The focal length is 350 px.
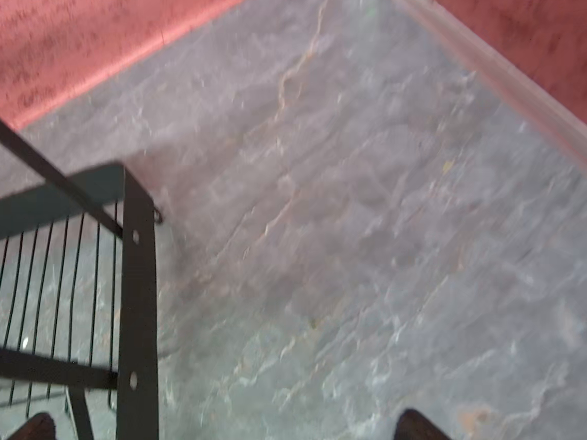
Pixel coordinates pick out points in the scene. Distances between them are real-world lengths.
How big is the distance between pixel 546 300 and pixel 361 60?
23.5cm

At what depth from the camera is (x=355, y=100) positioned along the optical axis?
1.102 ft

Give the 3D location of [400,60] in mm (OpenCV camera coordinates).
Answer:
(92, -135, 349)

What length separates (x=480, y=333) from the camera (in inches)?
9.52

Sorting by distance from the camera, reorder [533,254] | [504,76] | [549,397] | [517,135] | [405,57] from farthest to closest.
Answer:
1. [504,76]
2. [405,57]
3. [517,135]
4. [533,254]
5. [549,397]

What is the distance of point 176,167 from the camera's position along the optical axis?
1.092 ft

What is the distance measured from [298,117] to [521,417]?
255mm

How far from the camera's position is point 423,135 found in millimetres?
310

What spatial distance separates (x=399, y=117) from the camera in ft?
1.05

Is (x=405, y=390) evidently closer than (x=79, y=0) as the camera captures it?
Yes

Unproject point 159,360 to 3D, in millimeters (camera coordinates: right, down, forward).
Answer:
(-104, 102, 252)

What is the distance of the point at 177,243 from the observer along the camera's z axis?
0.967ft

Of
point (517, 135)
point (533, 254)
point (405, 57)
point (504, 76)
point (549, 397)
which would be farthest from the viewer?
point (504, 76)

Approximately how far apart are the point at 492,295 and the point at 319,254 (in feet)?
0.36

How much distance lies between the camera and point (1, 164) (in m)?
0.38

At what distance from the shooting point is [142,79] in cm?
39.9

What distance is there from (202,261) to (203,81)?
0.666ft

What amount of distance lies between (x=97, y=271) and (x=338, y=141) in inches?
9.55

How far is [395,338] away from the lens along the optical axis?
0.803ft

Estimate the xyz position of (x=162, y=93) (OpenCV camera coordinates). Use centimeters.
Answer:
(-15.1, -13.6, 38.2)

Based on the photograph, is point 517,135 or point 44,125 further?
point 44,125

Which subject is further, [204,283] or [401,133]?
[401,133]

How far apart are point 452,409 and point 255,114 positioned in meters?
0.27
